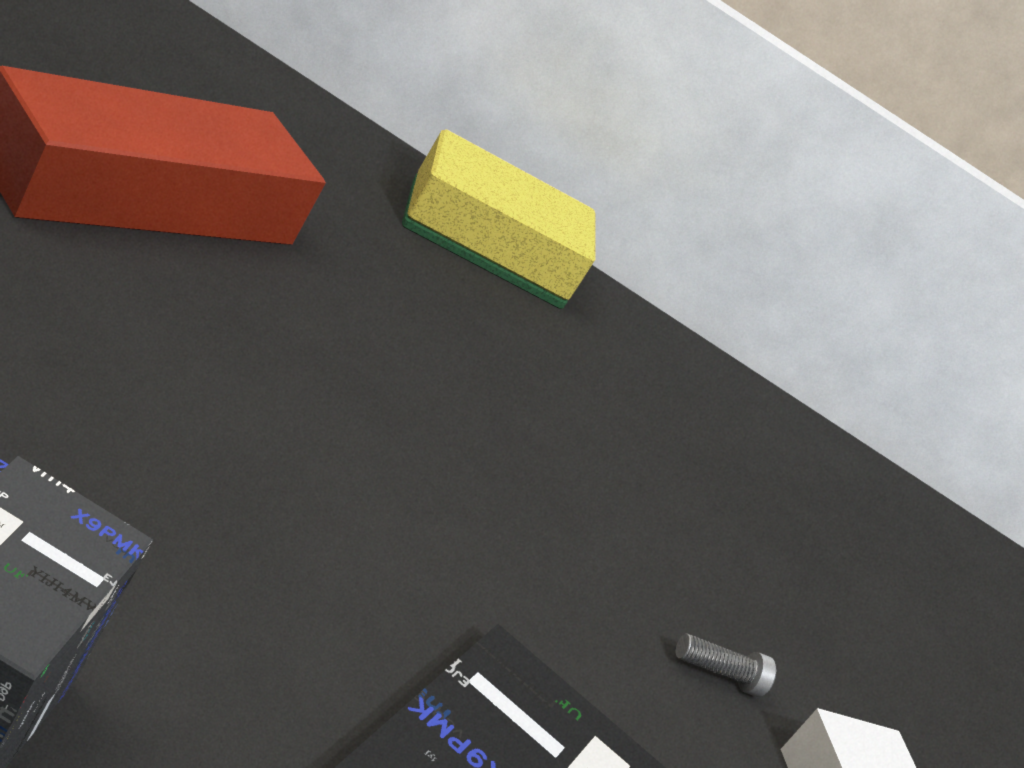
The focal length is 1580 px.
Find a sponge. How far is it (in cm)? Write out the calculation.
Pixel: (501, 219)
Endpoints: (417, 174), (589, 267)
Size in the image = √((589 - 417)² + (267 - 174)²) = 196 px
Real size ≈ 11.1 cm
Distance from the camera = focal length × real size / size in the image = 1580 × 11.1 / 196 = 89.5 cm
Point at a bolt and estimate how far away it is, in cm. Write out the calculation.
Pixel: (729, 664)
Endpoints: (678, 643), (773, 681)
Size in the image = √((773 - 678)² + (681 - 643)²) = 102 px
Real size ≈ 4.6 cm
Distance from the camera = focal length × real size / size in the image = 1580 × 4.6 / 102 = 71.3 cm
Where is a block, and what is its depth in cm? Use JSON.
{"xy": [149, 161], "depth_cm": 71.4}
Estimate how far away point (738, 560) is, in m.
0.789
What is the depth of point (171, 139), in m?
0.735
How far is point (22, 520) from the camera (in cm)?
45.4
